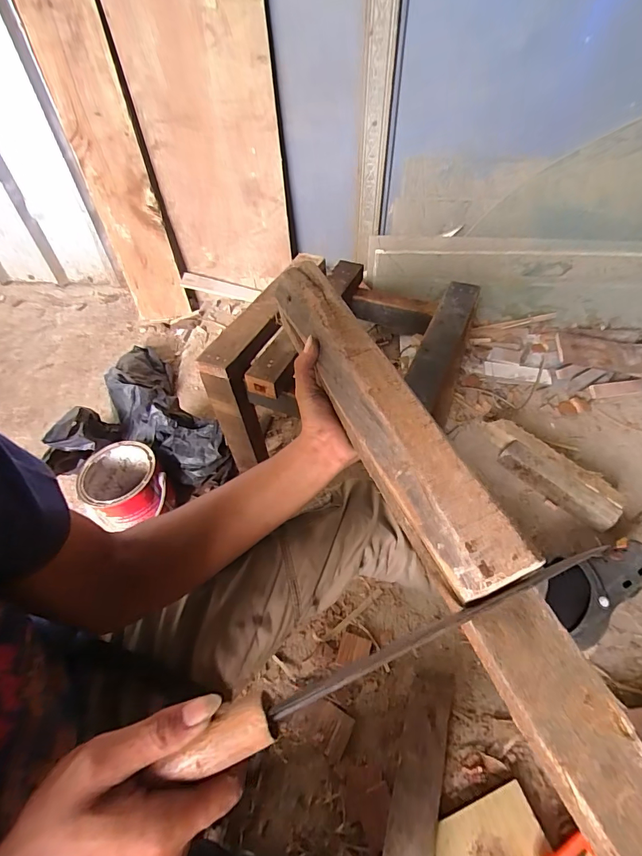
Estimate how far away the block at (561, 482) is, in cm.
90.4
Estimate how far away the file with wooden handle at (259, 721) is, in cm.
24.8
